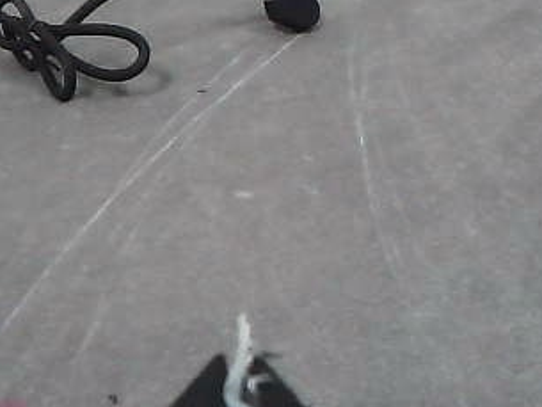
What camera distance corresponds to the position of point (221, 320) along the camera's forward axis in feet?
1.007

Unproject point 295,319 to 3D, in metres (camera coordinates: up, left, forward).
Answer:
(-0.044, -0.009, 0.305)

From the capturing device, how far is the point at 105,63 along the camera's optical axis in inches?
20.46

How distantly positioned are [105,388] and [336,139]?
0.635 feet

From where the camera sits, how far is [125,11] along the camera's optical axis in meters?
0.602

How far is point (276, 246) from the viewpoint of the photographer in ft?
1.135

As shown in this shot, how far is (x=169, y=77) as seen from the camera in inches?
19.66

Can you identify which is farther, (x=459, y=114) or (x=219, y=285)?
(x=459, y=114)

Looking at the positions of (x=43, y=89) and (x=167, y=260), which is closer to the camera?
(x=167, y=260)

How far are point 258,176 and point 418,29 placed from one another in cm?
20.2

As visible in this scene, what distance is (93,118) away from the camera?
0.459 metres

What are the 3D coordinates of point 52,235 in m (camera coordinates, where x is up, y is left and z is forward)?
(-0.015, 0.100, 0.363)

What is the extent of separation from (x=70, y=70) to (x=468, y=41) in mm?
247

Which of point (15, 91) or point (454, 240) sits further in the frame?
point (15, 91)

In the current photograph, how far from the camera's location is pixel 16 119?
0.466m

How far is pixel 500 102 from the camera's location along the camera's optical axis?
0.441 m

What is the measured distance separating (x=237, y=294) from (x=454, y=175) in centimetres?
12.8

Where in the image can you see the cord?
(57, 45)
